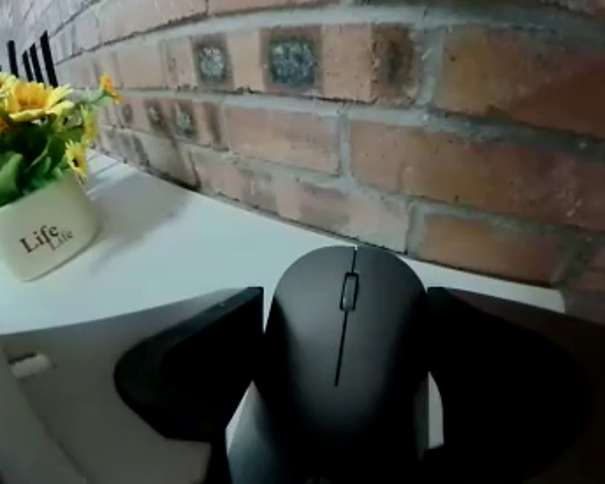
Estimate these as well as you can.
Distance of point <264, 92> from the lens? Report lengths in centimeters. Digits only. 17.3
Which is nearer to the camera, would you say: point <247, 252> or the black mouse at <342, 396>? black mouse at <342, 396>
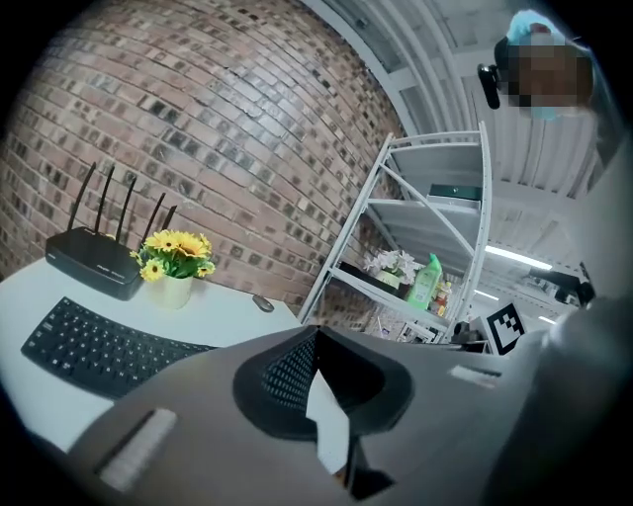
Distance of the mouse at <262, 302> from the lens? Report lengths in centimeters. Digits only. 53.6
Which is nearer to the camera, would you say: point <286, 347> or point <188, 303>? point <286, 347>
